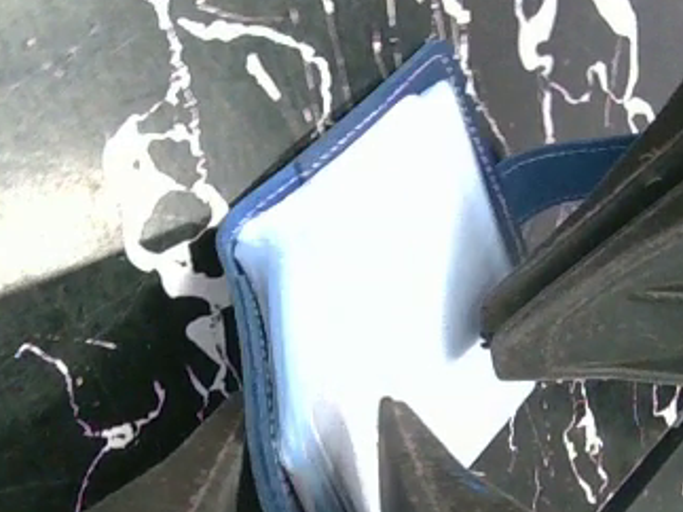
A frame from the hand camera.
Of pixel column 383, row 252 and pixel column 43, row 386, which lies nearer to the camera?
pixel column 43, row 386

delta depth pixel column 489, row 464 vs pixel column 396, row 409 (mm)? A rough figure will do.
about 122 mm

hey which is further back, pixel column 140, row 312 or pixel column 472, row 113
pixel column 472, row 113

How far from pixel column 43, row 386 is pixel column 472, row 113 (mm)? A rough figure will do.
about 130 mm

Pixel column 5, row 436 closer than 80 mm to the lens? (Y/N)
N

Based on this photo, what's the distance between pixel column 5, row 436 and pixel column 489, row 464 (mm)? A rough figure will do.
about 155 mm

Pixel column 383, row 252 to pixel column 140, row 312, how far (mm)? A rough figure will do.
about 63 mm

